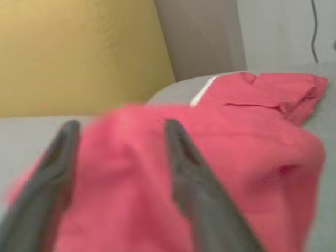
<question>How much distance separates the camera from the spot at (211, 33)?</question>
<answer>831 mm</answer>
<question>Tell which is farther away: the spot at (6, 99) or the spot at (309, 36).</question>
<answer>The spot at (309, 36)</answer>
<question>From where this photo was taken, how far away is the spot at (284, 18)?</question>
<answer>959 mm</answer>
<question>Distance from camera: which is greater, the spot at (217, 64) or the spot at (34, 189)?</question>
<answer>The spot at (217, 64)</answer>
